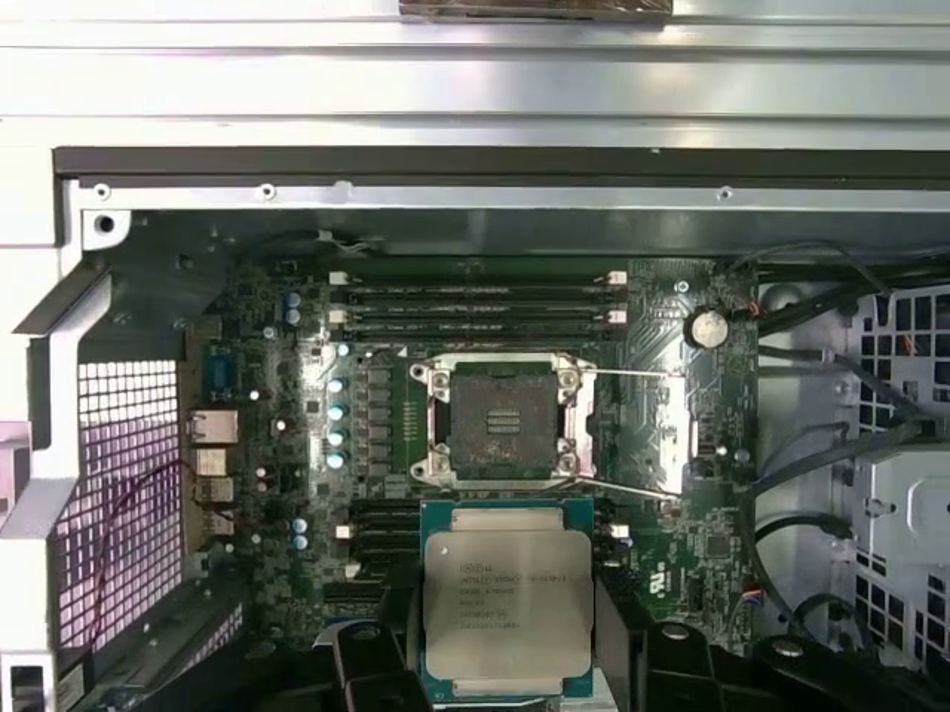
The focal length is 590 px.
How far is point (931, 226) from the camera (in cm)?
23.3
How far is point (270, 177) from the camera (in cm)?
17.6
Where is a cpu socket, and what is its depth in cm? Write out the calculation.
Location: (506, 416)
Edges: (428, 421), (585, 421)
Size in pixels = 585 - 428 = 157 px
True size: about 8.7 cm
Depth = focal length * true size / size in pixels = 590 * 8.7 / 157 = 32.7 cm
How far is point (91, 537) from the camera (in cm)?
21.7
